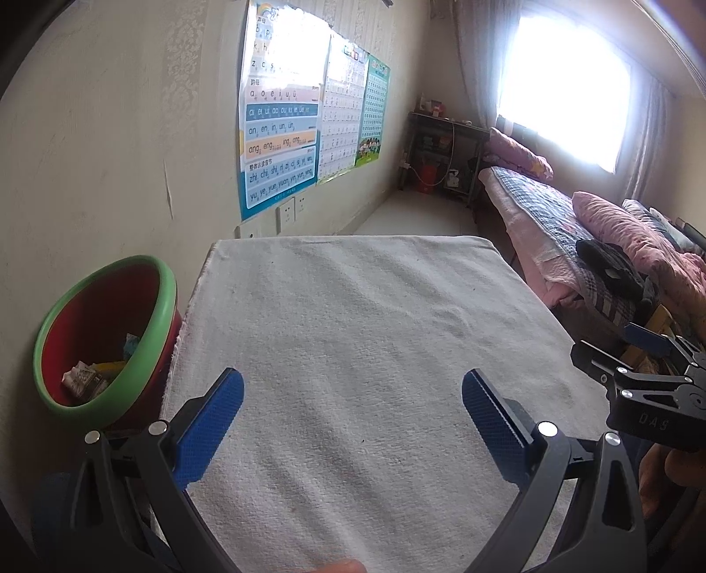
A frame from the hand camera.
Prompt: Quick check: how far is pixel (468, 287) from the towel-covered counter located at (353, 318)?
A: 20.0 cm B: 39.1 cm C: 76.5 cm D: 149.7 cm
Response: A

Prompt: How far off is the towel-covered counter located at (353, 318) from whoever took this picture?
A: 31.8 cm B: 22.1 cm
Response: A

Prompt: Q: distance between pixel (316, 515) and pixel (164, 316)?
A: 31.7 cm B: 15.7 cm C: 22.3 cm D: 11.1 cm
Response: C

